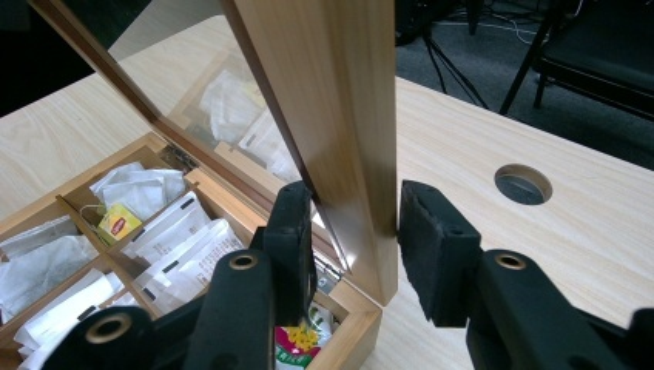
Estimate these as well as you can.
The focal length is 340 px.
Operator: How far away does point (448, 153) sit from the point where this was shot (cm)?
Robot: about 34.2 centimeters
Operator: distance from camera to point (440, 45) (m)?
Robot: about 1.660 meters
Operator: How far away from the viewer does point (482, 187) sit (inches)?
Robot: about 12.3 inches
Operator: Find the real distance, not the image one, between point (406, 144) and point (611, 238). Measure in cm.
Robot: about 19.0 centimeters
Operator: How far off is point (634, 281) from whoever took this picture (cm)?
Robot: about 24.8 centimeters
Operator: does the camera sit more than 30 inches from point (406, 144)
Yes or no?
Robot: no
